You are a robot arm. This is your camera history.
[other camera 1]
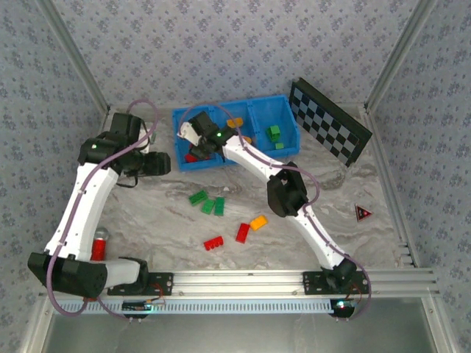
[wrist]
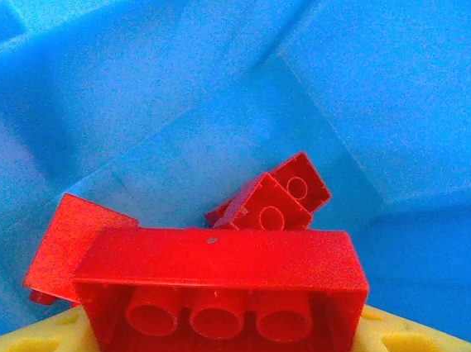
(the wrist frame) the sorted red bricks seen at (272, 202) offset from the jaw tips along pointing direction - 7.6cm
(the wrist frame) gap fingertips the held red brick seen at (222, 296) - 3.1cm
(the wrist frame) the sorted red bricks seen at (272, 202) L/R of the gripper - right
